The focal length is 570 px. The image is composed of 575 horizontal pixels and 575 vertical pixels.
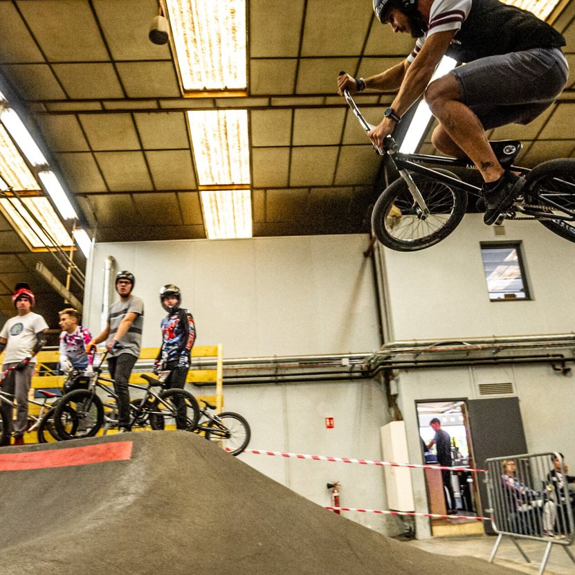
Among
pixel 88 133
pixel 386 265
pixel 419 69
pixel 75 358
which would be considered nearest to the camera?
pixel 419 69

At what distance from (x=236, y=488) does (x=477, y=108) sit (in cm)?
315

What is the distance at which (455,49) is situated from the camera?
3.14 meters

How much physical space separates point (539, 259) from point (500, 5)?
10.9m

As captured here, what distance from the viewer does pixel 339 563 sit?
3.62 m

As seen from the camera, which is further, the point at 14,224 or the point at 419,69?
the point at 14,224

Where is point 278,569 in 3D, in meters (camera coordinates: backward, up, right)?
(-3.23, -1.53, -0.06)

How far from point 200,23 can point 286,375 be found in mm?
7336

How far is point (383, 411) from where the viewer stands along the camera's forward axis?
12579mm

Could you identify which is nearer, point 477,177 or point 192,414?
point 192,414

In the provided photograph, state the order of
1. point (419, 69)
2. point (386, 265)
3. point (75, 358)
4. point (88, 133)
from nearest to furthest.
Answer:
point (419, 69) → point (75, 358) → point (88, 133) → point (386, 265)

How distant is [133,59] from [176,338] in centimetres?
518

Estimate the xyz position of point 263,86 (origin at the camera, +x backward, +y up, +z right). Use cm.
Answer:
(-983, 359, -42)

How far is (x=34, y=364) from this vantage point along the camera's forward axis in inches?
259

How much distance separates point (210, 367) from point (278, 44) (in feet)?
22.1

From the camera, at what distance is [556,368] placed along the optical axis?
12.3 metres

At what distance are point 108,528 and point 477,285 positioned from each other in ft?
35.8

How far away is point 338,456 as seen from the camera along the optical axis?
12.1 metres

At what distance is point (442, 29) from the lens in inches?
110

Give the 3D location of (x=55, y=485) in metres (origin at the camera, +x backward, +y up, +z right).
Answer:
(-4.21, -1.46, -1.72)

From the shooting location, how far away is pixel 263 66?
9414 mm

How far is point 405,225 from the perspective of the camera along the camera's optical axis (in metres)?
4.38

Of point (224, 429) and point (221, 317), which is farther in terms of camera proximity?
point (221, 317)
